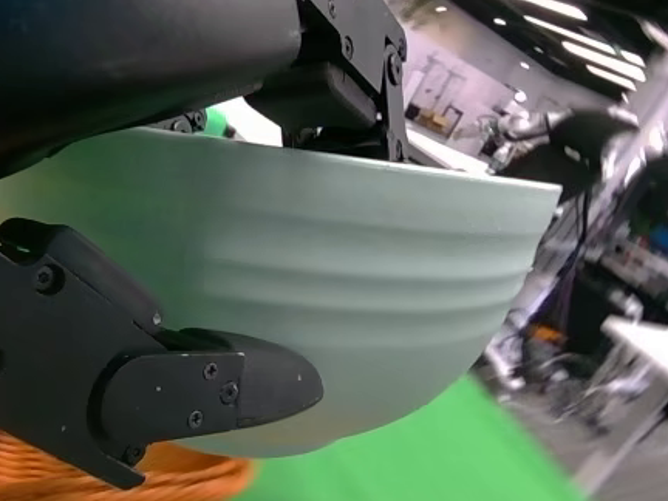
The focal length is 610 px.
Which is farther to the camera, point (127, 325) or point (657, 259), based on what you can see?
point (657, 259)

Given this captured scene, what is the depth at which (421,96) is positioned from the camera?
6166mm

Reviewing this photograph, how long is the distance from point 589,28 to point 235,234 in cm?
654.9

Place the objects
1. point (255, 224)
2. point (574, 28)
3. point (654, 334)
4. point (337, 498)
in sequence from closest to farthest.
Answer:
point (255, 224) → point (337, 498) → point (654, 334) → point (574, 28)

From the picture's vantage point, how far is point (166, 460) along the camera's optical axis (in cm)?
34.1

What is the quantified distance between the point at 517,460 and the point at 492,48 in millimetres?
5923

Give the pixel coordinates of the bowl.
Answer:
(319,279)

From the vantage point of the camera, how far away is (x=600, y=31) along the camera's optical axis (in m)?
5.788

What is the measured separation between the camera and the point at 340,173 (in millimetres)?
104

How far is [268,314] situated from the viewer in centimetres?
11.0

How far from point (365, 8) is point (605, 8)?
6547 mm

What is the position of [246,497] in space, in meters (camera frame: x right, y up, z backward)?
(-0.060, -0.169, -0.417)

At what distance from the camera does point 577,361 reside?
2950 millimetres

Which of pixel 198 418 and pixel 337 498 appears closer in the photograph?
pixel 198 418

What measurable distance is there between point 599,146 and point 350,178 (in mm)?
2094

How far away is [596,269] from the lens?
3.079 metres

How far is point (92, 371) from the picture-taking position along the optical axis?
2.99 inches

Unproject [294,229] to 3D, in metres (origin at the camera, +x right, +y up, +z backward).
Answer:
(-0.007, 0.004, -0.106)
